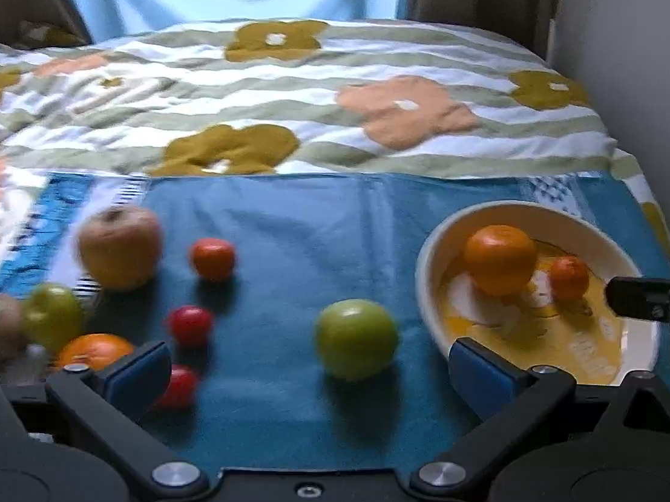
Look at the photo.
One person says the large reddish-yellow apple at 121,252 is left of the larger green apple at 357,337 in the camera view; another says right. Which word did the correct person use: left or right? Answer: left
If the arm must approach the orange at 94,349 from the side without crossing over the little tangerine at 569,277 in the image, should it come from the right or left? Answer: left
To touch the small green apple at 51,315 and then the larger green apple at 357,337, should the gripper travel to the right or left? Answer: right
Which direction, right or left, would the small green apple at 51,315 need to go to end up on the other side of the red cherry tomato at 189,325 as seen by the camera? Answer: right
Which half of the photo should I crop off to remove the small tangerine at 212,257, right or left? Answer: left
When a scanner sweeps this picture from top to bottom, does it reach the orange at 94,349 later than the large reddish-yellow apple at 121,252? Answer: yes
